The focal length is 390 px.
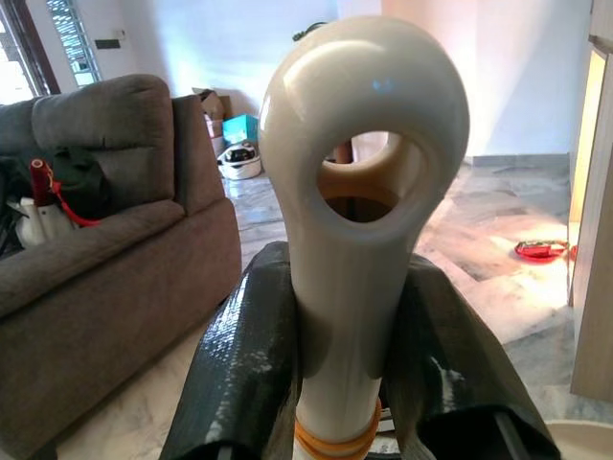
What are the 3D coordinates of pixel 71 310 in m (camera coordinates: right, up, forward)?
(-0.569, -0.207, 0.933)

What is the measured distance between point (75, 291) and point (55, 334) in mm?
105

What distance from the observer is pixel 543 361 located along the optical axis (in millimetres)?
1048

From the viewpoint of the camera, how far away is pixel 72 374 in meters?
0.961

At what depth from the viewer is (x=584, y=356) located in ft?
2.958

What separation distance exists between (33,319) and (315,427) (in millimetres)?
1006

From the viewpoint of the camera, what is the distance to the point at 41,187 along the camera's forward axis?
39.92 inches

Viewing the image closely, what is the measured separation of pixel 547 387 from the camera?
97.6cm

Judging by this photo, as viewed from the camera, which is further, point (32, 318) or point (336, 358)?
point (32, 318)

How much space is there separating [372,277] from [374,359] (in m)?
0.024

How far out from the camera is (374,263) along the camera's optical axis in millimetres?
63

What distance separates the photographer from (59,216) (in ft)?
3.604

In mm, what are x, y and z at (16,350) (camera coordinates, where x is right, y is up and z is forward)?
(-637, -277, 851)

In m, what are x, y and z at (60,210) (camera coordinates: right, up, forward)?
(-0.699, 0.039, 1.100)

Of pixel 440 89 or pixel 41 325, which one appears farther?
pixel 41 325

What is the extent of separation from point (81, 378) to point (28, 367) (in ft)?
0.461

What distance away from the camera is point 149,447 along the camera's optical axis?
100.0cm

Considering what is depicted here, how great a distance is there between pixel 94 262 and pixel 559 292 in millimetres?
1429

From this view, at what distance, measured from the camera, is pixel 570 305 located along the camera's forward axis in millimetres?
1238

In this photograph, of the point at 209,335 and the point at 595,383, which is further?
the point at 595,383

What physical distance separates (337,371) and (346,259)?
1.15 inches
